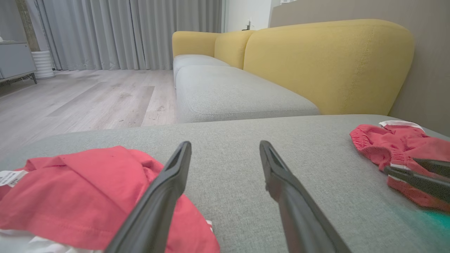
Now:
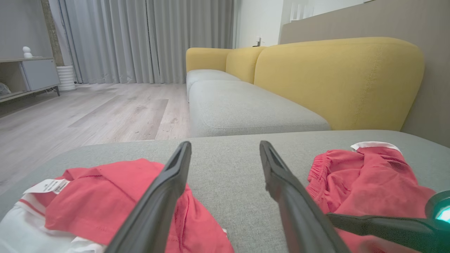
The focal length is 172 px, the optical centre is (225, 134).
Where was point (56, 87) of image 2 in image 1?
[32, 74]
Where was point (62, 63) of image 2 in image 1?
[38, 48]
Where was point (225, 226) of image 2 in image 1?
[210, 217]
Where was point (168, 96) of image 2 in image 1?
[154, 83]
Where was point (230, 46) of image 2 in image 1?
[219, 30]
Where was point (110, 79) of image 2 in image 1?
[92, 65]
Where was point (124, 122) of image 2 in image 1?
[107, 110]
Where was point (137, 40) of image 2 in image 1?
[119, 23]
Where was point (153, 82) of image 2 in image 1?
[138, 68]
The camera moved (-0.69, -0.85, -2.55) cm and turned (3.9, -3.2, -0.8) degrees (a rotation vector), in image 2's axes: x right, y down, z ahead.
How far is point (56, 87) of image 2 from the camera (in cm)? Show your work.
Match in image 1: (32, 74)
Lens distortion: too large to triangulate
Depth ≈ 217.0 cm
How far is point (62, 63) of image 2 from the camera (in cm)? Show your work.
Match in image 1: (38, 48)
Lens distortion: too large to triangulate
Depth ≈ 237.8 cm
